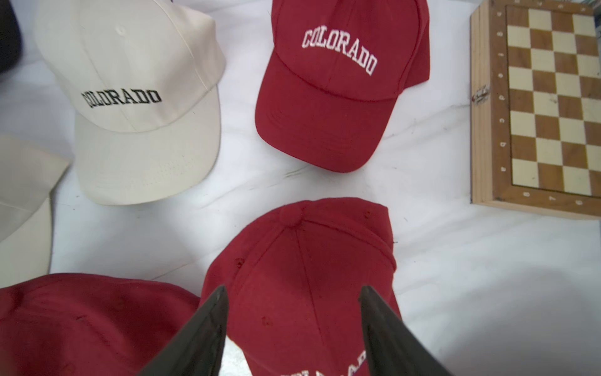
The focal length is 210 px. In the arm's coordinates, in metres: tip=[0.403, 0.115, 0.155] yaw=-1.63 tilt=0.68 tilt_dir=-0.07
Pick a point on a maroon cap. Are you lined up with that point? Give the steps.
Maroon cap: at (302, 260)
Spot straight below the gripper: (294, 278)
Offset right in the image ~ 0.005 m
Offset up in the image ~ 0.010 m
Image right, in the arm's axes = (cos(yaw), sin(yaw)) = (cos(-1.63), sin(-1.63)) = (-0.059, -0.998)
Image up, in the arm's axes = (-sin(yaw), cos(yaw)) = (0.998, -0.059)
Move = offset right * image right + offset up * image up = 0.005 * (-0.059, -0.998) + 0.010 * (0.998, -0.059) = (0.010, -0.006) m
New position = tip + move = (0.403, 0.115) + (0.010, -0.006) = (0.413, 0.109) m
Length of the move = sqrt(0.010**2 + (-0.006)**2) = 0.012 m
Lined up (within 0.02 m)? 0.012 < 0.02, so yes
